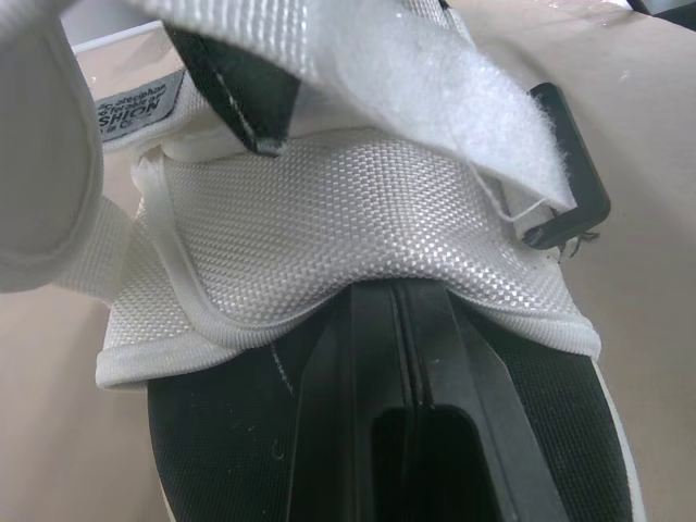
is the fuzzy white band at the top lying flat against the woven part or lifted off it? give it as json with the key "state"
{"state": "lifted"}

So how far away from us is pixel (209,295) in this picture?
approximately 0.086 m

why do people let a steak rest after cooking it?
resting helps the meat hold on to its juices when you cut it.

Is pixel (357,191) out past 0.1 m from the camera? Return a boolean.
false

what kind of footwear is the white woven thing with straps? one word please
sandal

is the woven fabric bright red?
no, it's white

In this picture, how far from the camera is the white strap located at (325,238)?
approximately 0.079 m

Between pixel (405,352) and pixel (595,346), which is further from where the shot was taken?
pixel (595,346)

